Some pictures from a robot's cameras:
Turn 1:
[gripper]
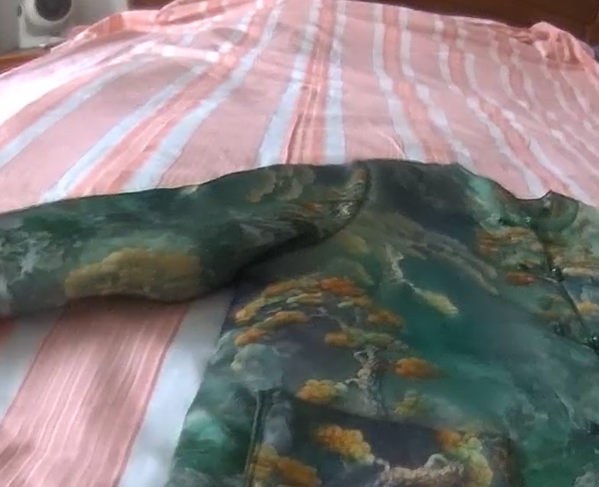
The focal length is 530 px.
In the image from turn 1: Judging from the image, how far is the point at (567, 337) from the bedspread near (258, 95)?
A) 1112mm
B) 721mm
B
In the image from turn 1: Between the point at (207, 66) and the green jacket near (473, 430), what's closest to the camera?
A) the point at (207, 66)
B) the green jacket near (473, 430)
B
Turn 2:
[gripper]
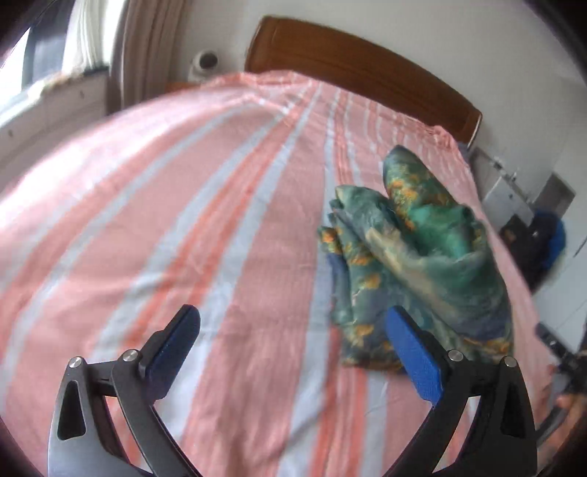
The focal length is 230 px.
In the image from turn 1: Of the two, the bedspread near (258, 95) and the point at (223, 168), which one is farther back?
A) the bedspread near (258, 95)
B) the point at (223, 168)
A
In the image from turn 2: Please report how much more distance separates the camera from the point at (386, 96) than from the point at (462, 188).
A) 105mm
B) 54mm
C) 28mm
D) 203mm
D
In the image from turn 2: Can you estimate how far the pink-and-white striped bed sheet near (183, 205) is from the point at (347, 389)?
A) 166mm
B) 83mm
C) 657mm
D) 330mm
D
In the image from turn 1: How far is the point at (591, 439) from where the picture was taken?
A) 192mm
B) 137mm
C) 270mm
C
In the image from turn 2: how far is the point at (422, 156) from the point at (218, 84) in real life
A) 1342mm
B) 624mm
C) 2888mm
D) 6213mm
A
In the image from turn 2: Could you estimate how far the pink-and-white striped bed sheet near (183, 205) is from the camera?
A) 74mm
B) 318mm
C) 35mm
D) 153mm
B
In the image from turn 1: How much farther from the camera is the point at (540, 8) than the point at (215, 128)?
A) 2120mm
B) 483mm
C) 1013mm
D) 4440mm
C
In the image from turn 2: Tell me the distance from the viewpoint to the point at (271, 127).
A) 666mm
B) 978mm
A
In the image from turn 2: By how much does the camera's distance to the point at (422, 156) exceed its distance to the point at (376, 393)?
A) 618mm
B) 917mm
B
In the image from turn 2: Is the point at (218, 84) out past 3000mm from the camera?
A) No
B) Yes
A
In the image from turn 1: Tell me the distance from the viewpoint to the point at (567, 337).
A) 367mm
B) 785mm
A
